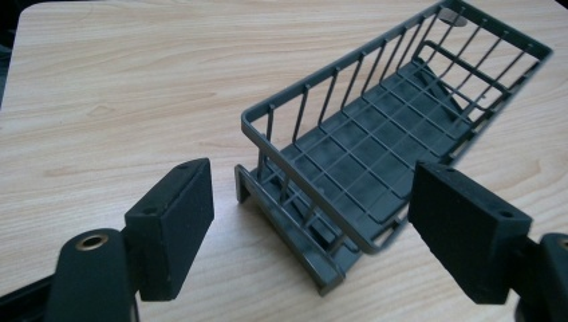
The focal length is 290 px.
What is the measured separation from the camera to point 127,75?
286 mm

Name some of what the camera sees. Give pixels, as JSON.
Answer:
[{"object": "wire basket", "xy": [375, 134]}]

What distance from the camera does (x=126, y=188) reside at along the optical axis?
22.4cm

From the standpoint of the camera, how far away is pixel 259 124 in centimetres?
27.5

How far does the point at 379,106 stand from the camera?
29.7 centimetres

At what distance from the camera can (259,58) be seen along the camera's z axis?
32.4cm

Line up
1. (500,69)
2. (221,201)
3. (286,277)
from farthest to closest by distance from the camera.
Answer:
(500,69) → (221,201) → (286,277)

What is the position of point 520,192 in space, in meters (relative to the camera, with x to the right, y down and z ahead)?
(0.226, 0.030, 0.273)

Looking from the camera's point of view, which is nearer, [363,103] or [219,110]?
[219,110]

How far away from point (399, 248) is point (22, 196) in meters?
0.287

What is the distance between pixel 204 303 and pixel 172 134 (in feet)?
0.466

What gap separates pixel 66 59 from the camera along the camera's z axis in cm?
28.7

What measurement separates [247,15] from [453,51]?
0.276 metres

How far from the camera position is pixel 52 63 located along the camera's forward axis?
0.282 metres

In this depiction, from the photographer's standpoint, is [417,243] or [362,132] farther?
[362,132]

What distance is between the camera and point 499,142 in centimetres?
30.4

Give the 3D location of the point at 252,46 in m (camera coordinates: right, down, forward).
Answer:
(-0.035, -0.132, 0.334)

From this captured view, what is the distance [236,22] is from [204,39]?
52 millimetres
